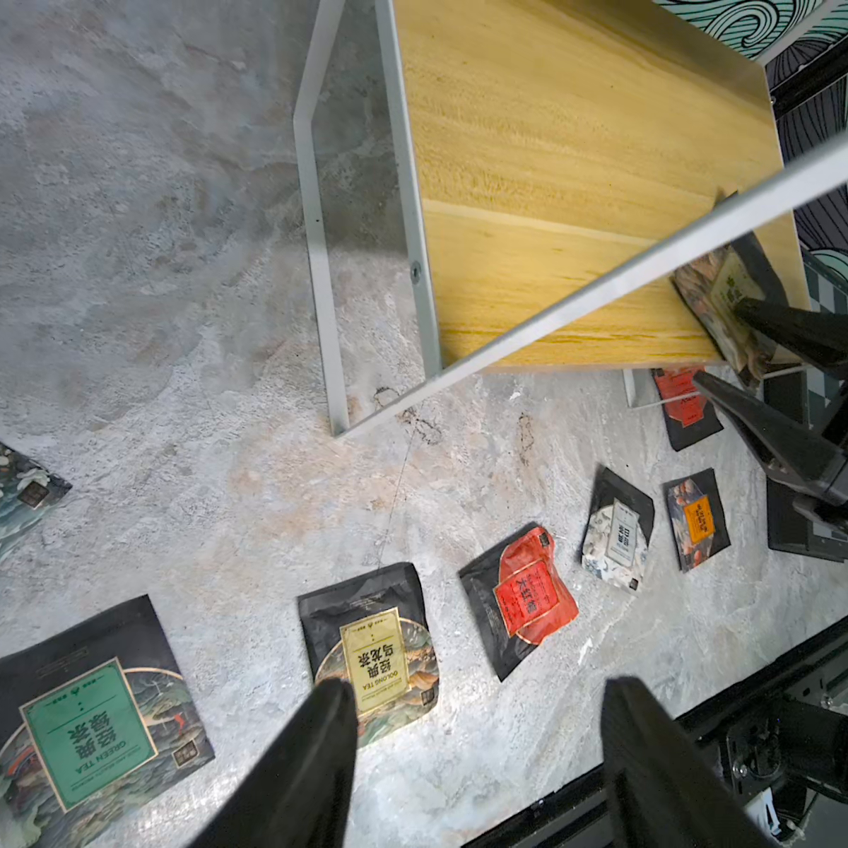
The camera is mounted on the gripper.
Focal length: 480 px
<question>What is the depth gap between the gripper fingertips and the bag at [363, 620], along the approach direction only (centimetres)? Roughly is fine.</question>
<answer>15 cm</answer>
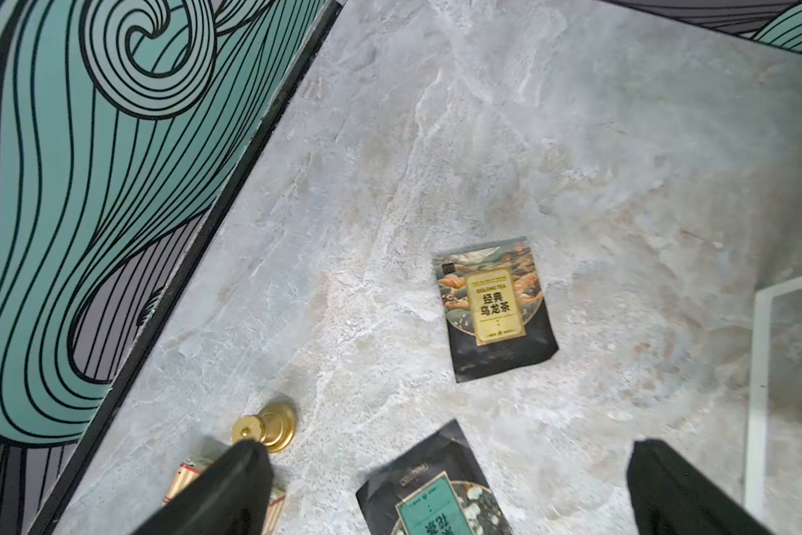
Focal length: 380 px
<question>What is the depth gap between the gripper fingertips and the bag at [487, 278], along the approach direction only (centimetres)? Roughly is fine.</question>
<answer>19 cm</answer>
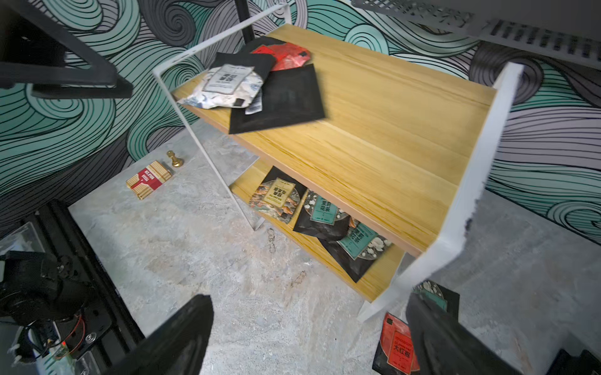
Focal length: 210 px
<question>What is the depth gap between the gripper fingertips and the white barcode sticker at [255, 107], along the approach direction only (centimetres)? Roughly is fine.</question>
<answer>15 cm</answer>
